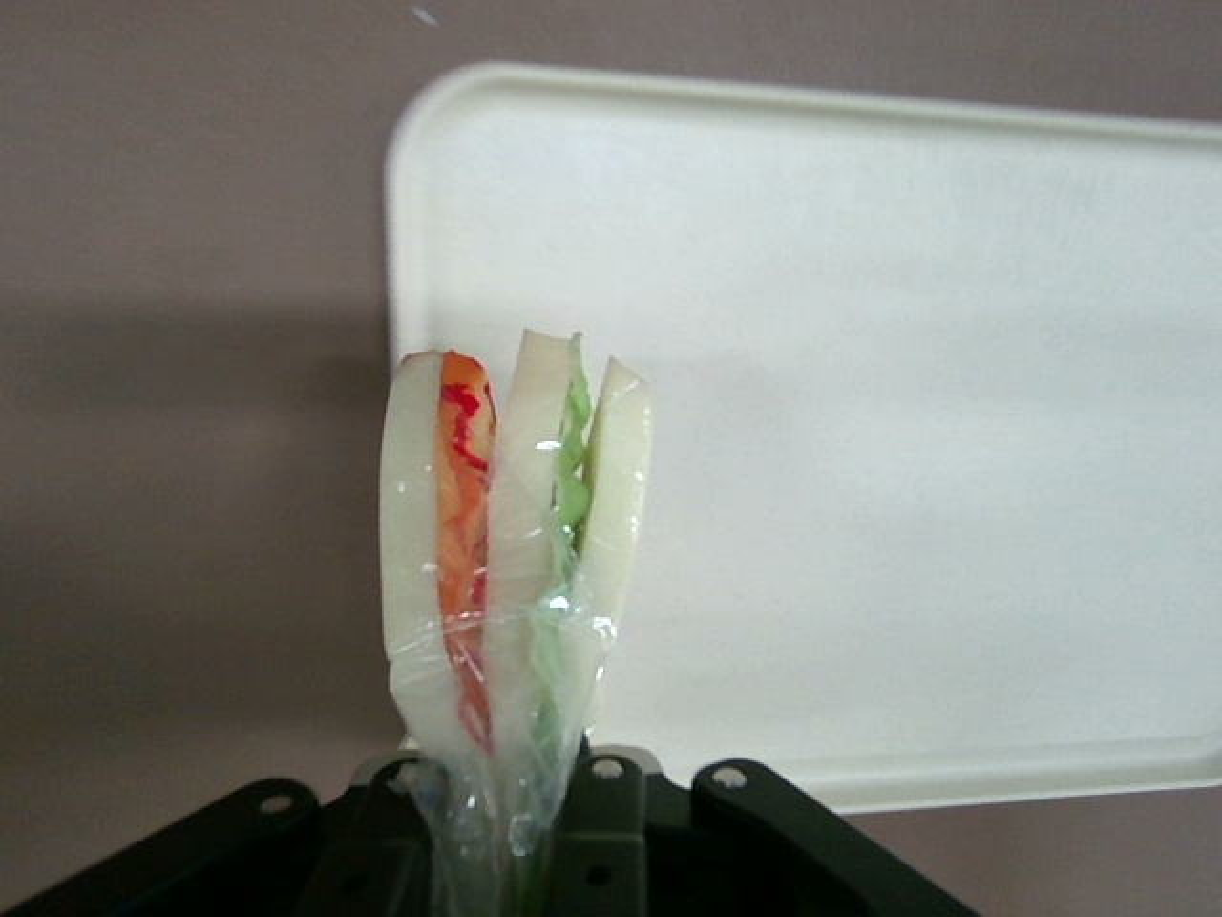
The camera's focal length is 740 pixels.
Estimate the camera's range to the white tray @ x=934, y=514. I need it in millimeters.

285mm

